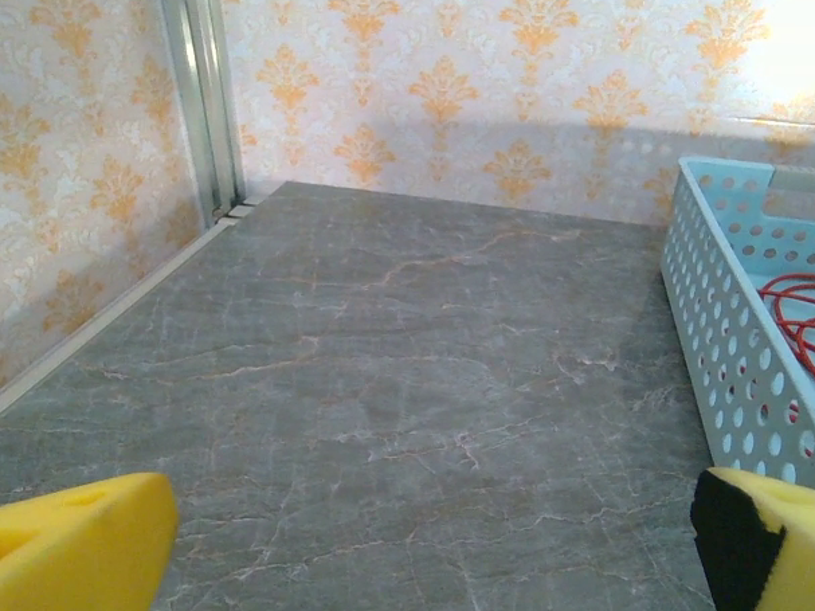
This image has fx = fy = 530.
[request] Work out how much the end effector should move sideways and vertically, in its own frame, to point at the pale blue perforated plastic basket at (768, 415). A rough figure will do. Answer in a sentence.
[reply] To line the gripper up with the pale blue perforated plastic basket at (768, 415) in its own frame, it should move 5 inches right and 2 inches down.
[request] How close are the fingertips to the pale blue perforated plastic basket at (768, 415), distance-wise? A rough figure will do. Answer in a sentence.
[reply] From the fingertips, the distance to the pale blue perforated plastic basket comes to 6 inches.
